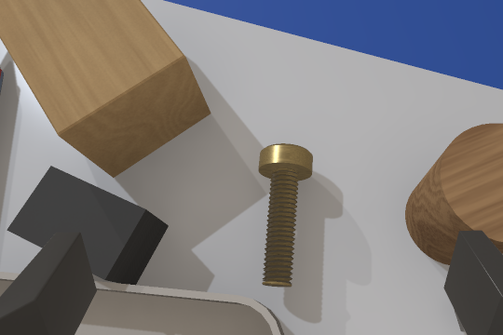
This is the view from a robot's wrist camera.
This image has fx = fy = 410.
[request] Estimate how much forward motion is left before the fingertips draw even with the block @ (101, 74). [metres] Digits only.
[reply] 0.061
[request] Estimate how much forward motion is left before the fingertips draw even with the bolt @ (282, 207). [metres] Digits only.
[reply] 0.043
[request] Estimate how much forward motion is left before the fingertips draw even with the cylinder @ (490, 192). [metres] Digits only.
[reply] 0.014
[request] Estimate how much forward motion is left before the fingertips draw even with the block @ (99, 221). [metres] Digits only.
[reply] 0.034
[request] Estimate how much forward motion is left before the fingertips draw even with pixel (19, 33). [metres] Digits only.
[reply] 0.079
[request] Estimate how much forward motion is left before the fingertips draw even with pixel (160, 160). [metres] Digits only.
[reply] 0.078
